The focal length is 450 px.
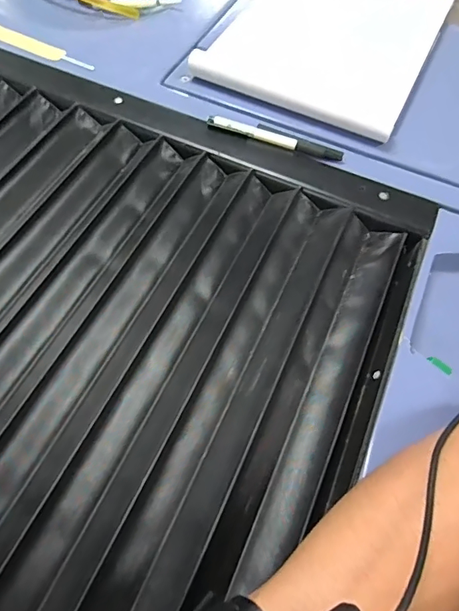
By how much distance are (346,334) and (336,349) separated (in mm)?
15

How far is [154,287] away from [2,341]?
0.117 meters

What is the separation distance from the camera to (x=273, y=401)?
320 millimetres

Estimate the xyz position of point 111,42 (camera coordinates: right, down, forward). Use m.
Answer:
(-0.134, -0.302, 0.506)

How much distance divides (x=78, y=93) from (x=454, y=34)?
44.4 cm

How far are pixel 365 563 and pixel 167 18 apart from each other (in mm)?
578

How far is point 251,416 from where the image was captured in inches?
12.27

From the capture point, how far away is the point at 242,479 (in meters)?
0.295

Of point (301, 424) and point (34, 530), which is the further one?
point (301, 424)

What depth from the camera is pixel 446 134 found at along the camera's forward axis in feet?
1.436

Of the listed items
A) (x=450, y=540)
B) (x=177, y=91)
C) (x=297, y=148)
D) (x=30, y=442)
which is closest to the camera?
(x=450, y=540)

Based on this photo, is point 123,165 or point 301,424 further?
point 123,165

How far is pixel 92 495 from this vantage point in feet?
0.973

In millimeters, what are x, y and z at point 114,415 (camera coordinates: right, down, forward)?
(-79, 75, 315)

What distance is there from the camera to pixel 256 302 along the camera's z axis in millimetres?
359

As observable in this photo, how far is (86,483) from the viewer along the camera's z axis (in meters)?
0.296

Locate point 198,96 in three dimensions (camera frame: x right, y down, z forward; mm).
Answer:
(-32, -218, 461)

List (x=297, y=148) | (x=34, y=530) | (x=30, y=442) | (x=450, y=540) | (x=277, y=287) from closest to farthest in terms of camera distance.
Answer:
(x=450, y=540)
(x=34, y=530)
(x=30, y=442)
(x=277, y=287)
(x=297, y=148)

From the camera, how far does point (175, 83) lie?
0.468 metres

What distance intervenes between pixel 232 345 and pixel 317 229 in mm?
140

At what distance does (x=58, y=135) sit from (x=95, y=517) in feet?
1.123

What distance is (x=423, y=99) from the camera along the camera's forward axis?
0.452 metres

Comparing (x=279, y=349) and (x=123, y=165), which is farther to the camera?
(x=123, y=165)
